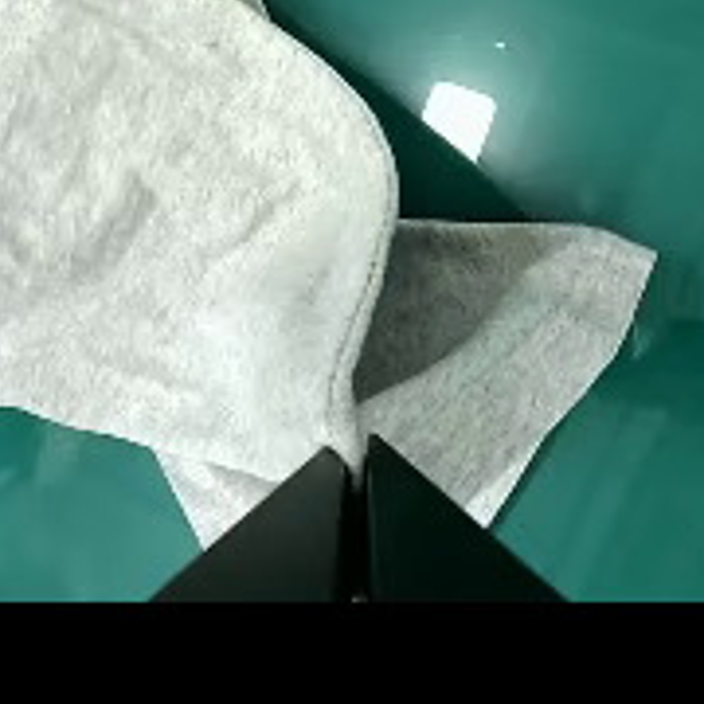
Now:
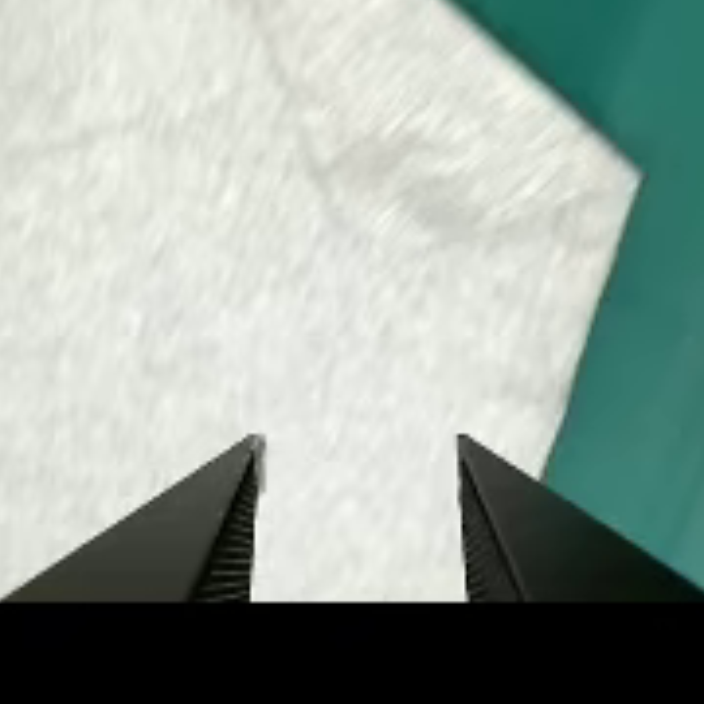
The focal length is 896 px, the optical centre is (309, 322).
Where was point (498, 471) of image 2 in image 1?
on the gripper
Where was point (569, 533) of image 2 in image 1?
on the gripper
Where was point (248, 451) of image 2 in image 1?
on the gripper
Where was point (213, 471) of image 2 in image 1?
on the gripper
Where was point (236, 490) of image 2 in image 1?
on the gripper
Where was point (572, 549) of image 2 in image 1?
on the gripper
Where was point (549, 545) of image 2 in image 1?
on the gripper
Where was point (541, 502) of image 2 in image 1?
on the gripper
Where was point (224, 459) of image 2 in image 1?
on the gripper
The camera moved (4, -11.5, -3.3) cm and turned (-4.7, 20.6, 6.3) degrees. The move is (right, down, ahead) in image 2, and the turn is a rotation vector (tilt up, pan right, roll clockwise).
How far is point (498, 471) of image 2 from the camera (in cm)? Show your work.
Match in image 1: it moves with the camera, so can't triangulate
Estimated depth ≈ 14.6 cm
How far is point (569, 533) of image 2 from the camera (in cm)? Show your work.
Match in image 1: it moves with the camera, so can't triangulate
Estimated depth ≈ 12.1 cm
